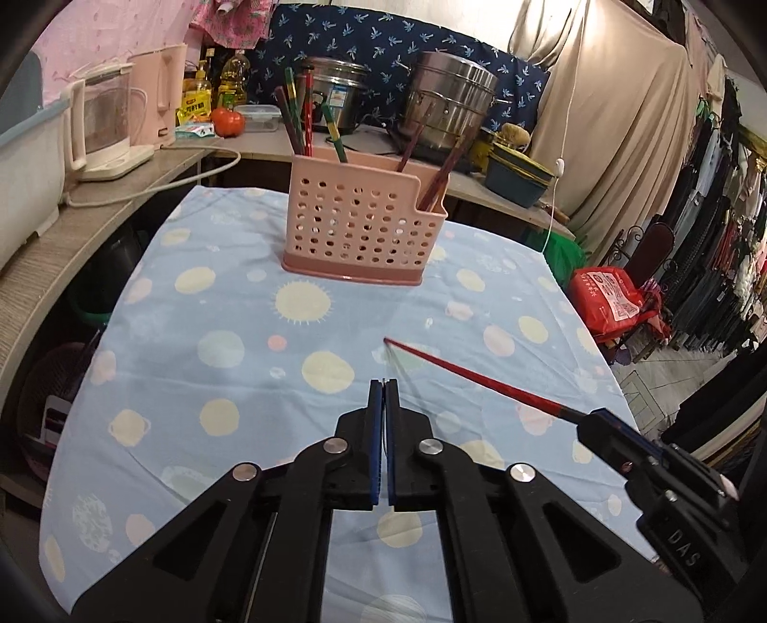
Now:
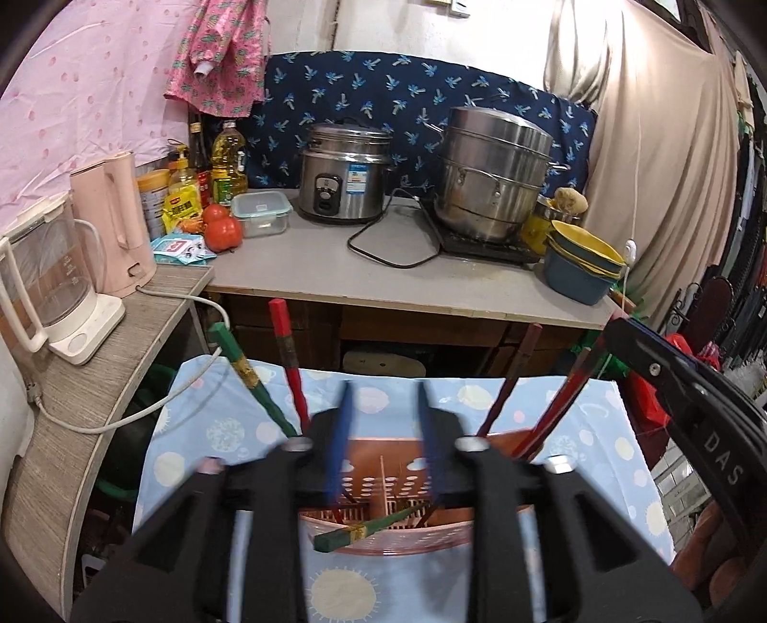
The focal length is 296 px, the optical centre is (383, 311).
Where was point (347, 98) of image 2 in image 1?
[336, 42]
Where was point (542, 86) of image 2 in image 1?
[506, 49]
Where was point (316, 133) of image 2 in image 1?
[310, 62]
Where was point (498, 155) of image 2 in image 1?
[452, 85]
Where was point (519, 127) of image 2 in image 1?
[470, 67]
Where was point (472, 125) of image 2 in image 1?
[433, 63]
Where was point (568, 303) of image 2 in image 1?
[503, 200]
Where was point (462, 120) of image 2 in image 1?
[426, 59]
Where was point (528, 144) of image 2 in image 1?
[477, 79]
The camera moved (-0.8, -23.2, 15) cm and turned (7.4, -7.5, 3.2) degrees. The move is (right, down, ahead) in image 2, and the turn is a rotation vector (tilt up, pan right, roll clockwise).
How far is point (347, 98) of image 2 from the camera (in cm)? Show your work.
In image 1: (336, 42)
Lens distortion: too large to triangulate
Depth ≈ 75.4 cm
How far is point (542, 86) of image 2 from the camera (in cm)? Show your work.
In image 1: (506, 49)
Lens distortion: too large to triangulate
Depth ≈ 77.8 cm
